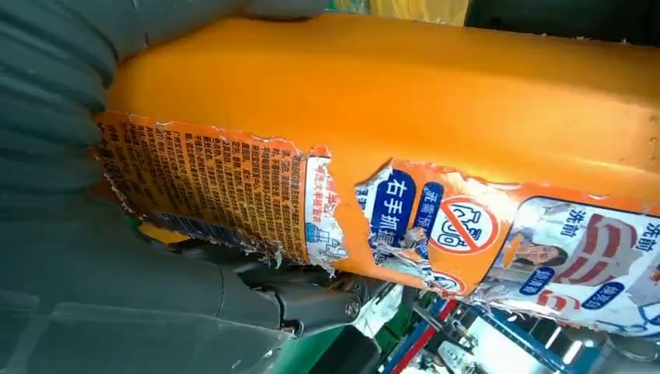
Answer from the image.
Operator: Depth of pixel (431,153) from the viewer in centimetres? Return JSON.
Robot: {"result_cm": 6.6}
